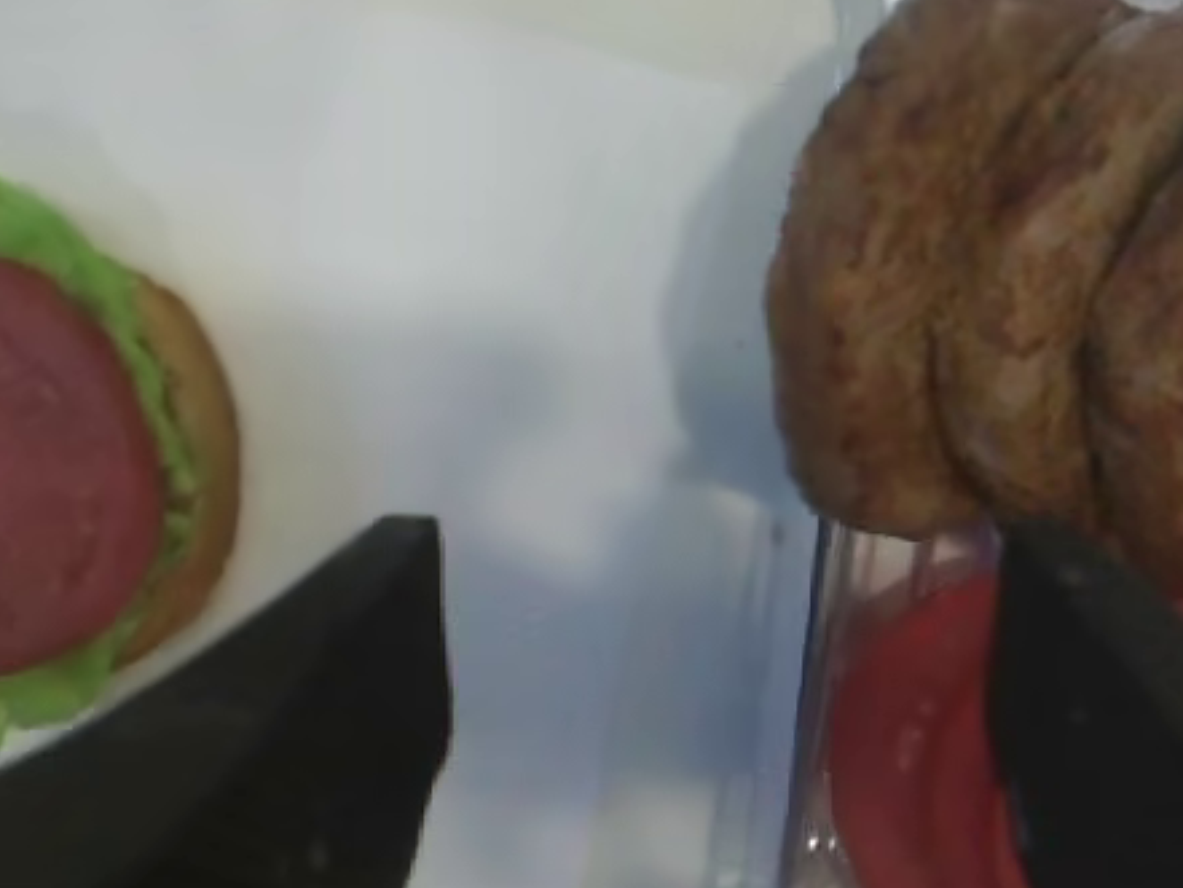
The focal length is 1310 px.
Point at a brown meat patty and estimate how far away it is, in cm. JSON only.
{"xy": [1095, 146], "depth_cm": 18.5}
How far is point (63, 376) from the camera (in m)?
0.240
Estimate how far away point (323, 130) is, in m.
0.263
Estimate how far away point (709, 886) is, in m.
0.273
